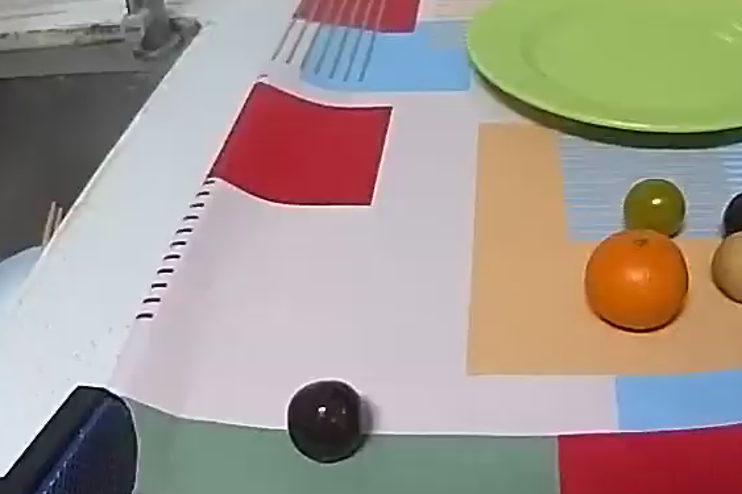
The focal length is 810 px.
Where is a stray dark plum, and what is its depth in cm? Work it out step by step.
Pixel: (328, 420)
Opposite edges: (297, 391), (358, 452)
Span in the image = sqrt((358 - 297)**2 + (452 - 391)**2) = 86 px
Physical span ~ 2.9 cm
Depth = focal length * physical span / span in the image = 810 * 2.9 / 86 = 27.3 cm
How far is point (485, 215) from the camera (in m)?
0.378
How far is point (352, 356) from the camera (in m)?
0.305
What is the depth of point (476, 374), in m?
0.296
